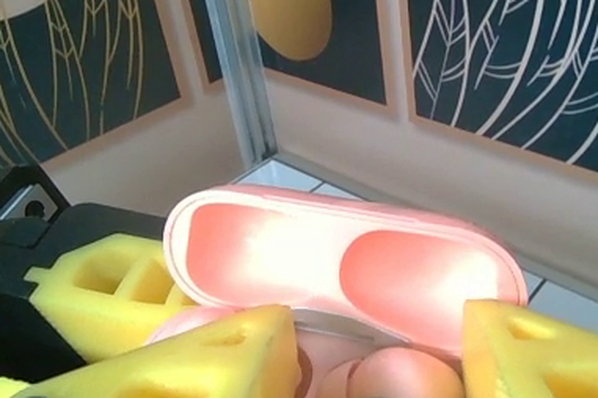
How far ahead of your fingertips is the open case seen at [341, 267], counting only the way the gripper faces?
0.9 cm
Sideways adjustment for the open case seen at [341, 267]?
Left 0.6 cm
